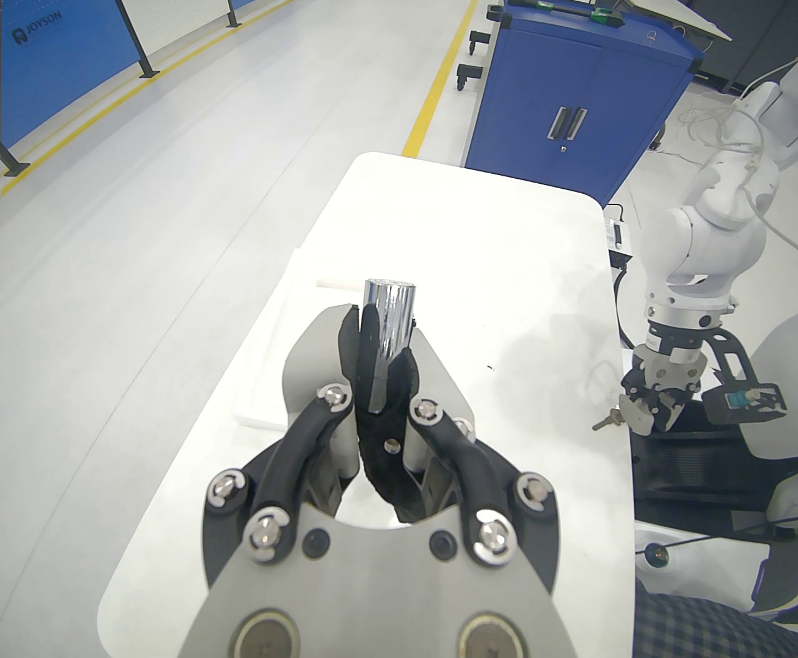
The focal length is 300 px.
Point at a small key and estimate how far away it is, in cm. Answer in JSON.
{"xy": [613, 419], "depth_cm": 42.4}
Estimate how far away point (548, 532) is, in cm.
6.4
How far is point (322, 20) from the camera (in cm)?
313.0
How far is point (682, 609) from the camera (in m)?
0.364
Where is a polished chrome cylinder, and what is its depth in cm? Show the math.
Position in the image: (391, 298)
Edge pixels: (379, 411), (390, 280)
Size in the image = sqrt((390 - 379)**2 + (411 - 280)**2) = 131 px
True size ~ 5.2 cm
Distance from the camera = focal length * true size / size in the image = 300 * 5.2 / 131 = 11.9 cm
